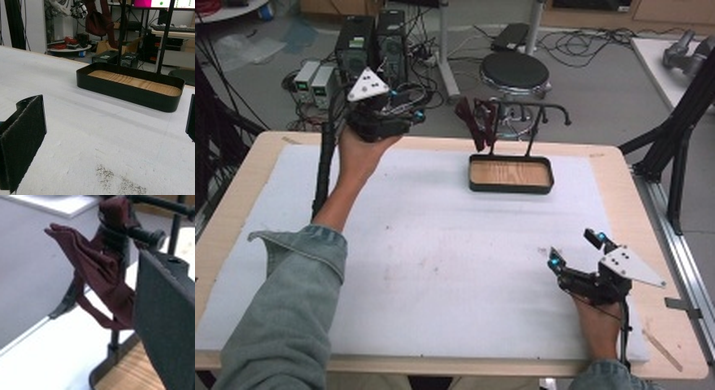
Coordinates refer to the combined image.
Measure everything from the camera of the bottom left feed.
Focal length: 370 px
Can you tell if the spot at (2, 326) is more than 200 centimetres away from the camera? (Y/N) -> N.
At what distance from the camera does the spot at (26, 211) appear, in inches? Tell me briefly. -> In camera coordinates, the spot at (26, 211) has a depth of 88.7 inches.
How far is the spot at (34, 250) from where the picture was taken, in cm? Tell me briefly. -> Along the camera's viewing axis, the spot at (34, 250) is 186.6 centimetres out.
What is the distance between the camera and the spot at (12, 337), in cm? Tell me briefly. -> The z-distance from the camera to the spot at (12, 337) is 134.8 centimetres.
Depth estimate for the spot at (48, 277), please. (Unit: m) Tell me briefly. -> The spot at (48, 277) sits 1.670 metres from the camera.
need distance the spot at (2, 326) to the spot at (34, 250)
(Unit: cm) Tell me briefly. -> From the spot at (2, 326) to the spot at (34, 250) it is 58.0 centimetres.
